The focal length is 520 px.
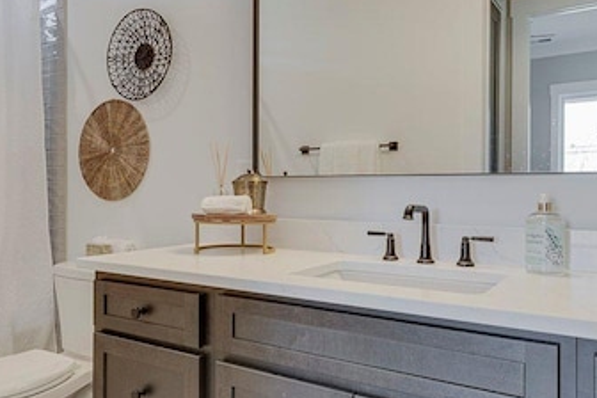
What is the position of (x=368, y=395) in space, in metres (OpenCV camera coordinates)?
(0.13, 0.38, 1.03)

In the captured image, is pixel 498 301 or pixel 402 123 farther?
pixel 402 123

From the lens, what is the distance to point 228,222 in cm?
152

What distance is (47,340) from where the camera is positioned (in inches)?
90.1

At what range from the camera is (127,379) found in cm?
136

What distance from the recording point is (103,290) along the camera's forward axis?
1412 mm

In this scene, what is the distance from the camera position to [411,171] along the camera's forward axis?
1.51m

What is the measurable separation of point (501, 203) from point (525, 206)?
0.06 metres

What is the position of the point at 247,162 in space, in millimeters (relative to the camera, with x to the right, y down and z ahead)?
(-182, -130, 1818)

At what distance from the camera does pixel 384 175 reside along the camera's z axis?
1.56 metres

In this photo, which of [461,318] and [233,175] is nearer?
[461,318]

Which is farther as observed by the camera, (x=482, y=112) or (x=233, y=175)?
(x=233, y=175)

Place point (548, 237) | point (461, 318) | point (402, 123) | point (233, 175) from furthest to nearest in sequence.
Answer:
point (233, 175) > point (402, 123) > point (548, 237) > point (461, 318)

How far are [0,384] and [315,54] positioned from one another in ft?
4.74

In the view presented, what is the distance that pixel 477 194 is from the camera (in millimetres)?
1455

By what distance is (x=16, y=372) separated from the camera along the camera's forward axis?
1.70 m

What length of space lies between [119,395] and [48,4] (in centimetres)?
193

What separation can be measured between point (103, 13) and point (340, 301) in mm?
1798

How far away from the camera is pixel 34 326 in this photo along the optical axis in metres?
2.22

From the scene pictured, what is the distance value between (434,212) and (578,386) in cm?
70

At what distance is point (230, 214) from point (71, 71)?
4.33ft

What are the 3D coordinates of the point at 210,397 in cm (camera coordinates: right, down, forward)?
(-21, 47, 123)

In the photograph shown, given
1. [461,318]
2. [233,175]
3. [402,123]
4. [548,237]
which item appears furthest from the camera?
[233,175]
